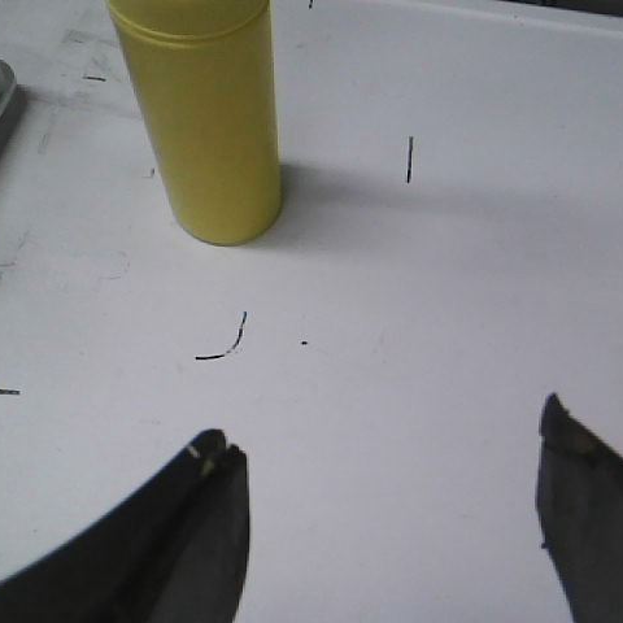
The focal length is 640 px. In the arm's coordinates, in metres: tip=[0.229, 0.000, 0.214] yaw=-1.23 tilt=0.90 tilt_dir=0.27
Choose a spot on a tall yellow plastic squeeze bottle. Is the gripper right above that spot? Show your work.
Tall yellow plastic squeeze bottle: at (200, 55)
Spot straight below the gripper: (357, 594)
Offset right in the image ≈ -0.067 m
Offset up in the image ≈ 0.176 m
Image right, in the arm's axes = (cos(yaw), sin(yaw)) = (cos(-1.23), sin(-1.23)) = (0.334, -0.942)
Image up, in the arm's axes = (-sin(yaw), cos(yaw)) = (0.942, 0.334)
Move = offset right · image right + offset up · image up = -0.067 · (0.334, -0.942) + 0.176 · (0.942, 0.334) = (0.143, 0.122) m
Target = tip + move = (0.229, 0.000) + (0.143, 0.122) = (0.372, 0.122) m
Distance to move = √(0.143² + 0.122²) = 0.188 m
Lined up (within 0.02 m)? 0.188 ≥ 0.02, so no
